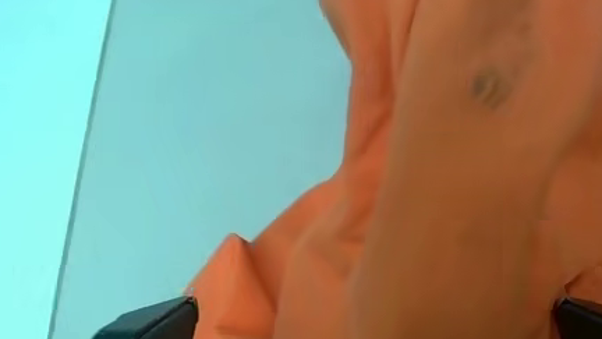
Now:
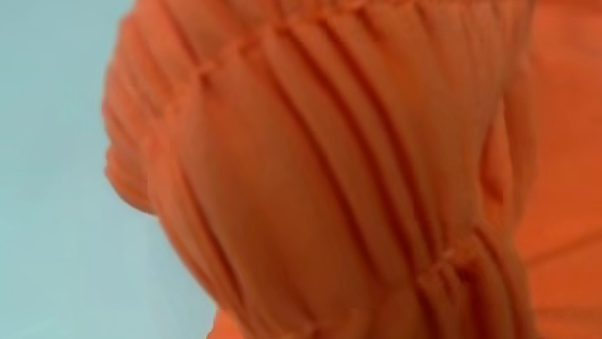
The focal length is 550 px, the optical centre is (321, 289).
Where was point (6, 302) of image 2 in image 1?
out of view
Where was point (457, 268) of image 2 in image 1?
moved
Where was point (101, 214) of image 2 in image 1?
out of view
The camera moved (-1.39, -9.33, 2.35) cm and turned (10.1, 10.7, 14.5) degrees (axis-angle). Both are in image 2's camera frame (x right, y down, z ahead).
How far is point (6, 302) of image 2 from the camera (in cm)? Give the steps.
Same point in image 1: out of view, so can't triangulate
Estimated depth ≈ 27.2 cm
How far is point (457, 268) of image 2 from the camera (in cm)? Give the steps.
Same point in image 1: it moved, so can't triangulate
Estimated depth ≈ 10.1 cm
